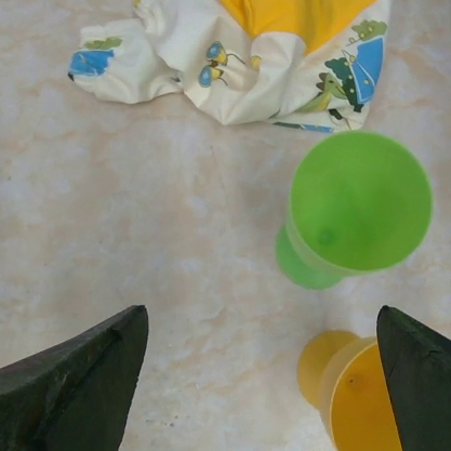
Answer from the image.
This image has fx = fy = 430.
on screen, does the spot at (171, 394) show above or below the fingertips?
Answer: Below
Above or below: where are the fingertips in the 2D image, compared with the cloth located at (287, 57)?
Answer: Below
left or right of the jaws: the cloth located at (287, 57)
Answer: Right
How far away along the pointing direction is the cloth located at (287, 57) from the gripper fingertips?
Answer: 26.0 centimetres
